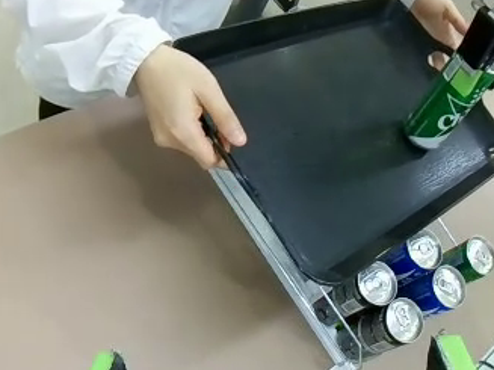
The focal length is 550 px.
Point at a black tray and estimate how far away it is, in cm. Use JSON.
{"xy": [330, 138], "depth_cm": 59.6}
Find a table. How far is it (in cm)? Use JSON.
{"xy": [26, 272], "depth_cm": 58.8}
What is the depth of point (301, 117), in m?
0.598
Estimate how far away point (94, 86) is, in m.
0.526
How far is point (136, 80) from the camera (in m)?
0.511
